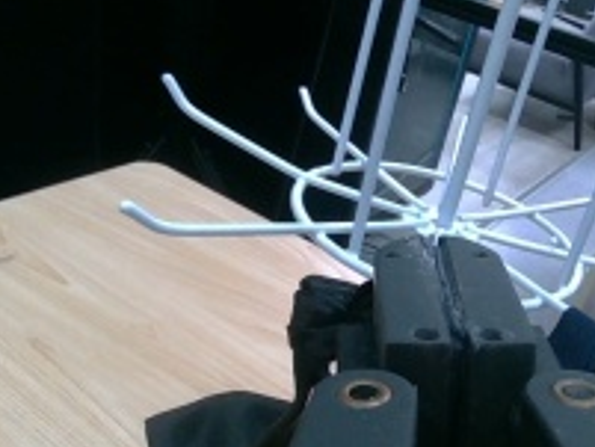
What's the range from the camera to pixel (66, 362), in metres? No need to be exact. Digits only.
0.41

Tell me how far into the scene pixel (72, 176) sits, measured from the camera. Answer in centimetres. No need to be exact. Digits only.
143

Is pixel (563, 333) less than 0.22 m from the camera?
yes

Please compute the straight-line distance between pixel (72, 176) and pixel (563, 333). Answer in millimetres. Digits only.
1381

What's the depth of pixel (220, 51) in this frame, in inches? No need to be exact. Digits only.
58

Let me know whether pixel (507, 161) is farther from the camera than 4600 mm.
no

